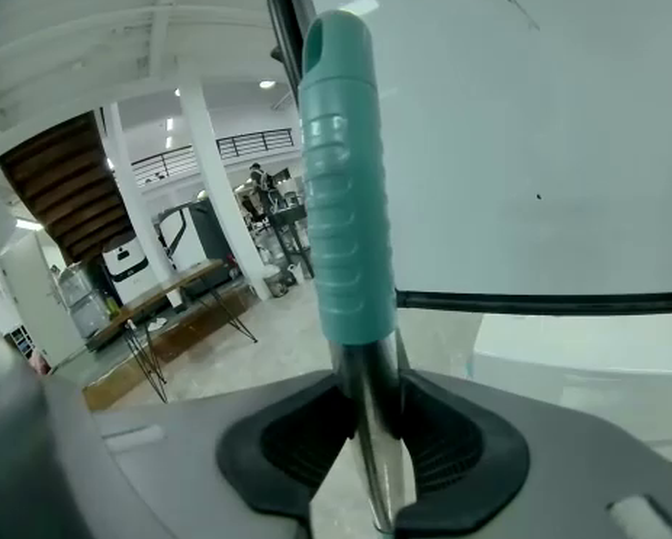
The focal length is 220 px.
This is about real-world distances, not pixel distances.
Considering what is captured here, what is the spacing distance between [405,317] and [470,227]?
1404mm

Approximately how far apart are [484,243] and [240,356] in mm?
1936

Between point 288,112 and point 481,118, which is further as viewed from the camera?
point 288,112

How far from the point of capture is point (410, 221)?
163mm

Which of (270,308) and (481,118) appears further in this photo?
(270,308)

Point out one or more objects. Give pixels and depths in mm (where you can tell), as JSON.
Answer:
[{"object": "teal grip", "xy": [344, 188], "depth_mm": 62}, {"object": "shiny metal pole", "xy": [372, 436]}]

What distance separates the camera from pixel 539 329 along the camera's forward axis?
0.340 meters

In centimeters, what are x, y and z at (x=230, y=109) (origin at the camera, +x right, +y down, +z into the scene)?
(-395.3, -549.6, 652.8)

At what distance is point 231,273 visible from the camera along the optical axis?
8.780 feet

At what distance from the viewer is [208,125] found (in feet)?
6.355

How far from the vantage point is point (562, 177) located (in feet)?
0.264

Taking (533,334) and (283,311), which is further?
(283,311)

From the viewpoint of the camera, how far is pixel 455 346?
1062mm

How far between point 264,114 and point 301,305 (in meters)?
8.452

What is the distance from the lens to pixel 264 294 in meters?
2.530

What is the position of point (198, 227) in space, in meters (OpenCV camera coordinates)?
(-1.617, -0.469, 2.409)

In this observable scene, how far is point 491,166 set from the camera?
10.6 cm

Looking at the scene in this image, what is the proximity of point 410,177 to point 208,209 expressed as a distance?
9.386 feet
